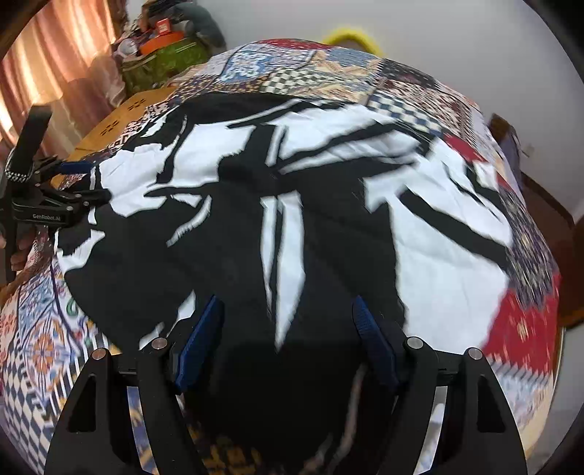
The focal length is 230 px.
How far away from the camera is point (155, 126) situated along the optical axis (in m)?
0.218

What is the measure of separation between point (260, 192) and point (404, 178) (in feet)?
0.313

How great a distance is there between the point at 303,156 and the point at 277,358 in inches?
4.91

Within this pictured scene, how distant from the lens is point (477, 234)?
0.109m

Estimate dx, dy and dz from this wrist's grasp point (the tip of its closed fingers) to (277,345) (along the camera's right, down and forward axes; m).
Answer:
(-0.005, 0.013, -0.028)

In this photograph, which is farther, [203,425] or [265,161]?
[265,161]

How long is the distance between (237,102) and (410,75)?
0.453 metres

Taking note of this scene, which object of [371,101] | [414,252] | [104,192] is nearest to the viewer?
[414,252]

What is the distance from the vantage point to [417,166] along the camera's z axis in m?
0.131

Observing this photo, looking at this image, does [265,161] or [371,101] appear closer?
[265,161]

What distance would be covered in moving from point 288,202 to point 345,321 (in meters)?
0.076

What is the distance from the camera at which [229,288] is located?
0.382 ft

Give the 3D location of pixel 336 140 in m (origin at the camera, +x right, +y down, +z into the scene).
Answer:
(0.036, -0.073, 0.146)

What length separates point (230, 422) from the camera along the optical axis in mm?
82

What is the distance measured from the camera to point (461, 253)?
10.6 cm

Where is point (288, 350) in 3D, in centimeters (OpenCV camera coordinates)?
(0.1, 5.2, 9.9)

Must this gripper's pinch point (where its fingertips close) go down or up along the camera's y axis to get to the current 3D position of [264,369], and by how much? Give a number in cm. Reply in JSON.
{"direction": "down", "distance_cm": 2.4}

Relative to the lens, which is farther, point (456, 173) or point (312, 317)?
point (456, 173)

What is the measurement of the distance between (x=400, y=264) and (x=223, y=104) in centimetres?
20.8

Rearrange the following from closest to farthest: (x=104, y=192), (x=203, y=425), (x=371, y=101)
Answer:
(x=203, y=425)
(x=104, y=192)
(x=371, y=101)

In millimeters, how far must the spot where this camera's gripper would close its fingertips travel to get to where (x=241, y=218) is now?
60

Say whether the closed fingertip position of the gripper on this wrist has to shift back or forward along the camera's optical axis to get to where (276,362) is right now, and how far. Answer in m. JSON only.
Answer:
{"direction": "back", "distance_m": 0.032}

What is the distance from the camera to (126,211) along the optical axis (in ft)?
0.499

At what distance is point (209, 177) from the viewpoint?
0.161 metres

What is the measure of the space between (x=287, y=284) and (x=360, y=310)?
0.127 feet

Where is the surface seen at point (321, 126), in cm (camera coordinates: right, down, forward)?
(2.7, -8.9, 15.4)

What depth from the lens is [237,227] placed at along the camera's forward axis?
0.135 m
